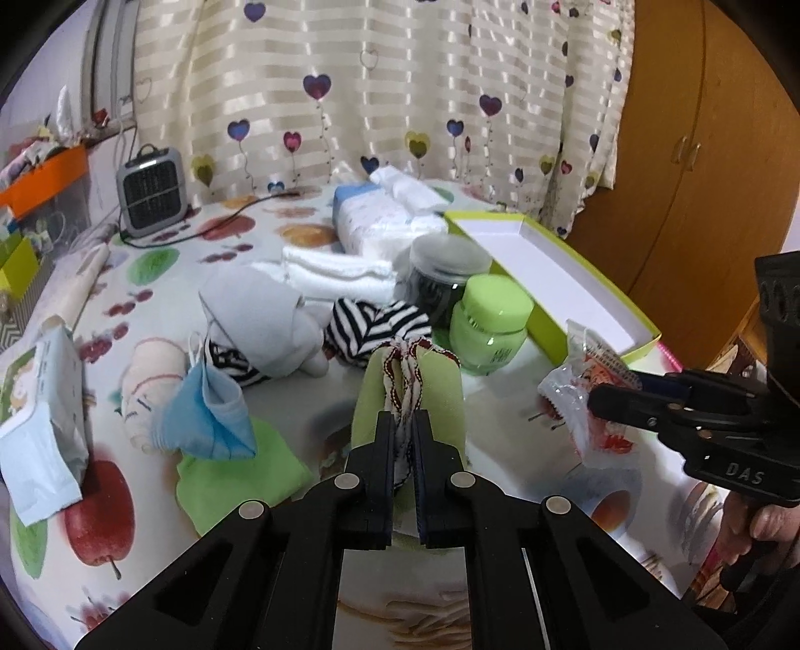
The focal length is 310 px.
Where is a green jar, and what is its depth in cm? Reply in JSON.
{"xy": [493, 312], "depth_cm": 19.7}
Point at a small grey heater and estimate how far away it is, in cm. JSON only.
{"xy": [165, 190], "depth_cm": 33.7}
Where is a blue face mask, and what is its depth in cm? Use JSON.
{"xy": [206, 418], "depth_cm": 12.8}
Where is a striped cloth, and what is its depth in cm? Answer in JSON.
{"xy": [359, 328], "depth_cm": 21.2}
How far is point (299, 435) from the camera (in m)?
0.181
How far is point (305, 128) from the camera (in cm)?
52.9
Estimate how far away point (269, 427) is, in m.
0.167
